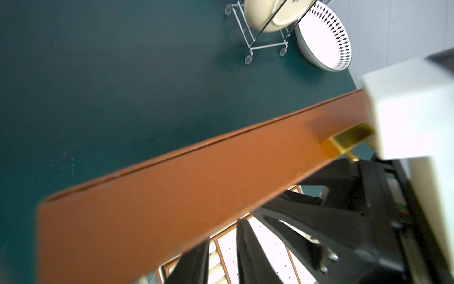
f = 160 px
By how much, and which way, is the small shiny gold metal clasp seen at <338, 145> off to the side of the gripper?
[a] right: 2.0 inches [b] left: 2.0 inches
a
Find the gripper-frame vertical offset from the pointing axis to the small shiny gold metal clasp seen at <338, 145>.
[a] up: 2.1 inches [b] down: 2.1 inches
a
